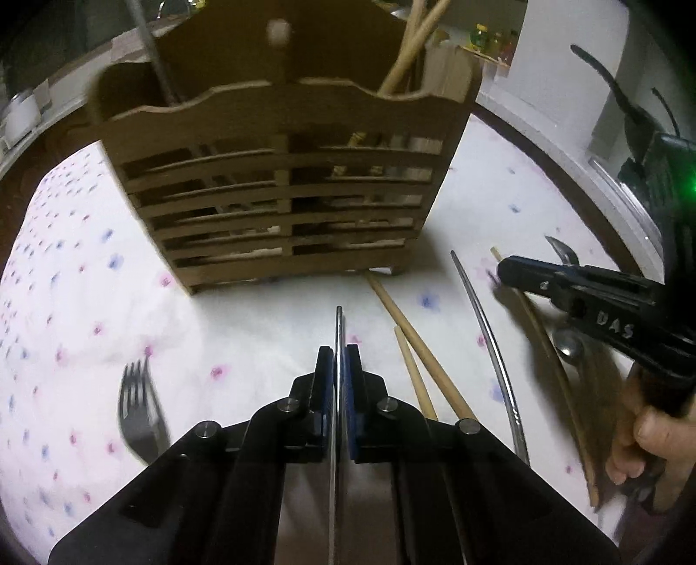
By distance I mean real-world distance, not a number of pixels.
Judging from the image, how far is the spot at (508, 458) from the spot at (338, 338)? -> ~10.5 centimetres
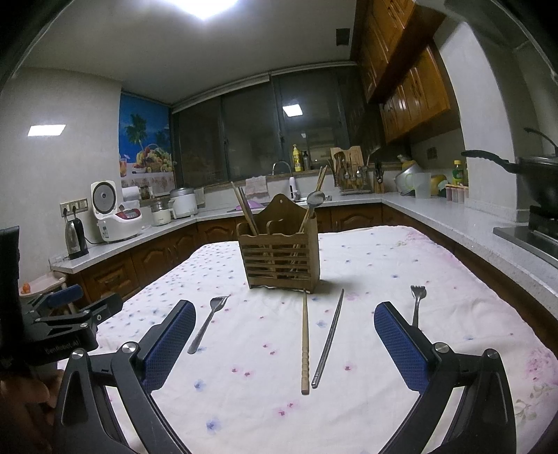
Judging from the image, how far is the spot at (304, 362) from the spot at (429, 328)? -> ~17.8 centimetres
